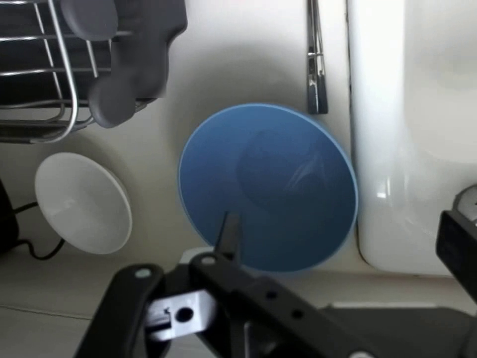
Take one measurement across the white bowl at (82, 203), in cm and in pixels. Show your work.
Actual size: about 13.8 cm
Edges: (43, 161), (125, 243)
Apparent size = sqrt((125 - 43)^2 + (243 - 161)^2) = 116 px
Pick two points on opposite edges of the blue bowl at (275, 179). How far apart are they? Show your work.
Actual size: about 17.1 cm
Edges: (188, 140), (349, 232)
Apparent size = sqrt((349 - 188)^2 + (232 - 140)^2) = 185 px
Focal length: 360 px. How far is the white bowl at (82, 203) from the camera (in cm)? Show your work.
Depth = focal length * actual size / apparent size = 360 * 13.8 / 116 = 42.8 cm
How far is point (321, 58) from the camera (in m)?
0.332
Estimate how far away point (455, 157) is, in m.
0.331
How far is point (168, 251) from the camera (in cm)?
47.9
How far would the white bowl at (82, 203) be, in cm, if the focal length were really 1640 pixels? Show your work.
Depth = focal length * actual size / apparent size = 1640 * 13.8 / 116 = 195.1 cm
